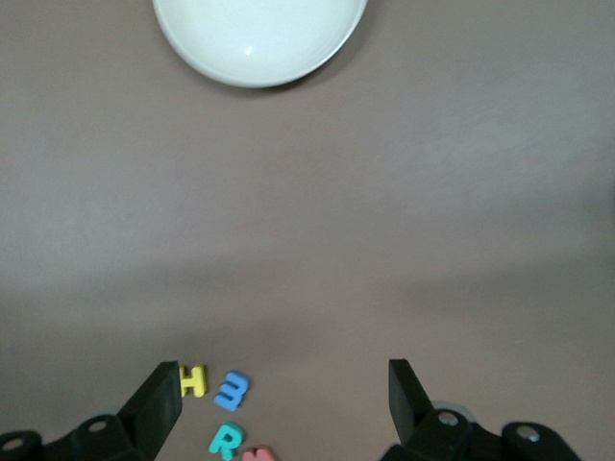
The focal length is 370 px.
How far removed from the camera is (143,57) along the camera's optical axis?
0.368 m

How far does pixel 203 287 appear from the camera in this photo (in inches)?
14.92

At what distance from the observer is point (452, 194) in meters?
0.360

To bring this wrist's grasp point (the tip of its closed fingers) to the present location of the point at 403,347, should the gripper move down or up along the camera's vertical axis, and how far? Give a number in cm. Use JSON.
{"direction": "down", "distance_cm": 5.6}

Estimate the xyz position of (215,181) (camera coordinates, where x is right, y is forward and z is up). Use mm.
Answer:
(-94, 372, 51)

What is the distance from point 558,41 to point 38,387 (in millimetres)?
631

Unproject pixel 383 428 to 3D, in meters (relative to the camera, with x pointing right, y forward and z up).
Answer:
(0.076, 0.377, -0.201)

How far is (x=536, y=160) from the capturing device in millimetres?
353

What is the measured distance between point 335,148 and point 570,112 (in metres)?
0.224

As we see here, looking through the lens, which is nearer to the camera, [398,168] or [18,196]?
[398,168]

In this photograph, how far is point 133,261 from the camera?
382 mm

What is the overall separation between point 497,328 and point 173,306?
0.327 m

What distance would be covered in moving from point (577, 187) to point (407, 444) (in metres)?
0.362

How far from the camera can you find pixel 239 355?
0.381 meters

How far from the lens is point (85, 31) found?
37.0 cm

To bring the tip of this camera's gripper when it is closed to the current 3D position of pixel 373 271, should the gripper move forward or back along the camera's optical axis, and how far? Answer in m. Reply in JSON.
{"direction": "forward", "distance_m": 0.205}

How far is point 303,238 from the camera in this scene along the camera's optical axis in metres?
0.370

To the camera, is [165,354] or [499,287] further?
[165,354]

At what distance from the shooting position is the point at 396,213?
1.194 ft

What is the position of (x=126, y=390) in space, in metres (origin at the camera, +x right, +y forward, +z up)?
(-0.194, 0.391, -0.168)

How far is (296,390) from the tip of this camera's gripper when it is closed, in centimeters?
23.9

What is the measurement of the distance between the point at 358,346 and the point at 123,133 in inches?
12.62

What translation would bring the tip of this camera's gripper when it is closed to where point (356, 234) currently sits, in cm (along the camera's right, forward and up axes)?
(5.7, 20.3, 5.7)

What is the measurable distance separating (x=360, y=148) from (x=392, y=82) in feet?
0.230

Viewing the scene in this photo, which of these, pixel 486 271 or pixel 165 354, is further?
pixel 165 354
